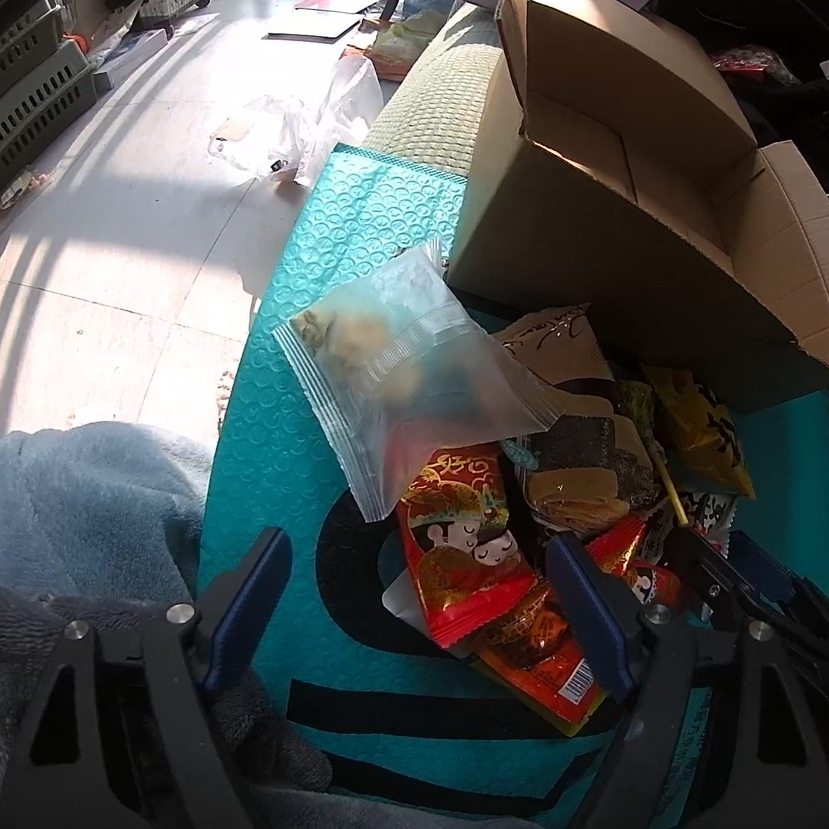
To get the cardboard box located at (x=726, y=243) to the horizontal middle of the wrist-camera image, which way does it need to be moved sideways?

left

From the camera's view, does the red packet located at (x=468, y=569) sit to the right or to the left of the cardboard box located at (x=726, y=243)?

left

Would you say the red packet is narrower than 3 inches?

yes

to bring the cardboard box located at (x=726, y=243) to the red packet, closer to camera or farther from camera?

closer

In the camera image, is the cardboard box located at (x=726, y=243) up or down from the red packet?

up

